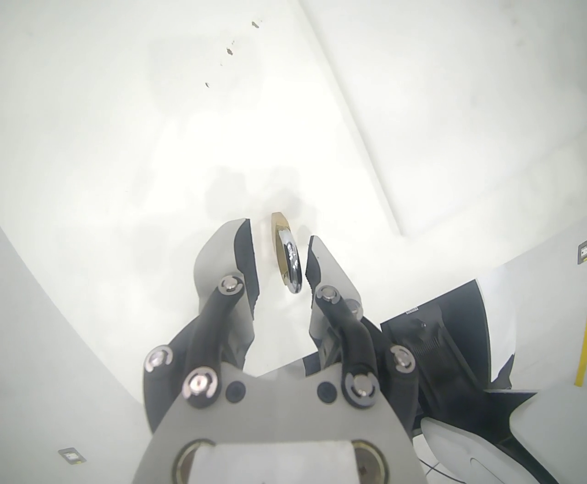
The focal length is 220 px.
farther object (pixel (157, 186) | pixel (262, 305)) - pixel (262, 305)
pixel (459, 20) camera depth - 140 mm
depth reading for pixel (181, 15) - 123 mm
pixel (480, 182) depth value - 177 mm
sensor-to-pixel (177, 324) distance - 182 mm
